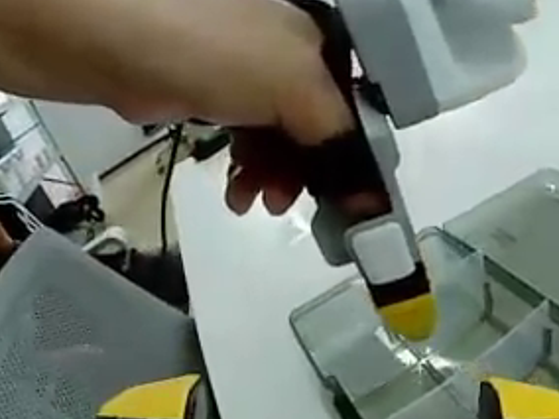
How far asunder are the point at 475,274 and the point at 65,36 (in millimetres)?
238

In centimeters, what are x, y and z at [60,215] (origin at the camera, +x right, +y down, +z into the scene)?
(-164.0, 5.1, 279.2)

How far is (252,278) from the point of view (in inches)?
15.53

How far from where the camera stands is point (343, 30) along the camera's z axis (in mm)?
141

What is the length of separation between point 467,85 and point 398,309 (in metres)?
0.103

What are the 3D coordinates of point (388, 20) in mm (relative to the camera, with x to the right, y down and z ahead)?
(35, -63, 125)

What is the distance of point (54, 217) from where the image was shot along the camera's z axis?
2697 millimetres

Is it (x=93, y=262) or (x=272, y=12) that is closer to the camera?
(x=272, y=12)

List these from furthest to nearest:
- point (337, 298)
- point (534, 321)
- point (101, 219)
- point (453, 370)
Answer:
1. point (101, 219)
2. point (337, 298)
3. point (453, 370)
4. point (534, 321)

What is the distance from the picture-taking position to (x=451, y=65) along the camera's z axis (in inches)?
4.98

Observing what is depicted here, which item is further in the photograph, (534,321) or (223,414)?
(223,414)

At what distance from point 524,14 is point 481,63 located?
0.025 meters

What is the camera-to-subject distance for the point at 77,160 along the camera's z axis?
413.5 centimetres

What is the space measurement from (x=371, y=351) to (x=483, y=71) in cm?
19.6

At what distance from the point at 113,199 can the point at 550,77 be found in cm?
374.6

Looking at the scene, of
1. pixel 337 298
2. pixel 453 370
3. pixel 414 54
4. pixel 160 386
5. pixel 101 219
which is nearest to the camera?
pixel 160 386

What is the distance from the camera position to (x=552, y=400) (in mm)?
79

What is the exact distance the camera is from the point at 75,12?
0.123 metres

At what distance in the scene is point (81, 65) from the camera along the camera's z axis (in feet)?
0.439

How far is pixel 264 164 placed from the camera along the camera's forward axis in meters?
0.178

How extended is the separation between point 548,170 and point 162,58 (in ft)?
0.974

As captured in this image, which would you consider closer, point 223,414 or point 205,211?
point 223,414

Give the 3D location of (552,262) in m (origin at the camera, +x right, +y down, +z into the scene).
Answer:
(0.171, 0.035, 0.221)
